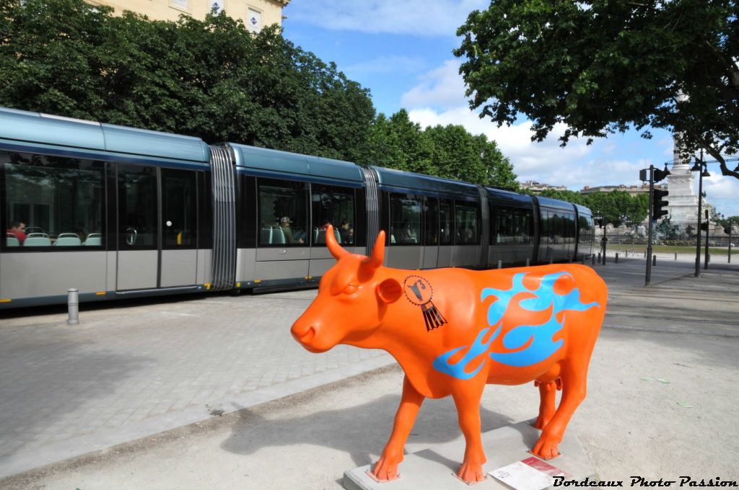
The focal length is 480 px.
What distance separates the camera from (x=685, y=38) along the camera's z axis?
11.6 metres

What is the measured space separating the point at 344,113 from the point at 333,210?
12636 millimetres

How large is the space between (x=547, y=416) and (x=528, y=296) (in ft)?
4.13

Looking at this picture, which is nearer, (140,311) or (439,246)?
(140,311)

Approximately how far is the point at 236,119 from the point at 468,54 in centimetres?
942

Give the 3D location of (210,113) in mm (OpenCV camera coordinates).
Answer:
(-6444, -5334, 19625)

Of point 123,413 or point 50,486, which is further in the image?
point 123,413

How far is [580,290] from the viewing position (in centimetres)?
350

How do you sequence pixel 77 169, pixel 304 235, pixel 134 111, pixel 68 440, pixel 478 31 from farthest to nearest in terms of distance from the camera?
pixel 134 111, pixel 478 31, pixel 304 235, pixel 77 169, pixel 68 440

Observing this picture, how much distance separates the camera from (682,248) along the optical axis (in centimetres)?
5362

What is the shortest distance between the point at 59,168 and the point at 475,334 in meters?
8.56

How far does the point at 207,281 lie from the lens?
10.6 metres

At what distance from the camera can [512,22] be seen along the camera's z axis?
544 inches

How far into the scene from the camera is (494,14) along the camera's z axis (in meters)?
14.2

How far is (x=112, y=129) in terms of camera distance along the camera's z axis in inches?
367

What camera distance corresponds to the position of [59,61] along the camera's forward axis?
17016 millimetres

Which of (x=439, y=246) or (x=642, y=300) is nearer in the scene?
(x=642, y=300)

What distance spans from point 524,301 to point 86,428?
3811mm

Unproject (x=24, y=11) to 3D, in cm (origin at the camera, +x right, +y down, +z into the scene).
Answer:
(-1354, -920, 1905)

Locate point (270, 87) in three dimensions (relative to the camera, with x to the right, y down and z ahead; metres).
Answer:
(-4.41, -7.07, 21.72)

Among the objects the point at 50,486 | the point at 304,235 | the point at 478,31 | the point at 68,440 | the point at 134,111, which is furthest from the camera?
the point at 134,111

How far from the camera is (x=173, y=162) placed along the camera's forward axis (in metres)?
9.96

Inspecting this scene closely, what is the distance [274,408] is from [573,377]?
9.09 feet
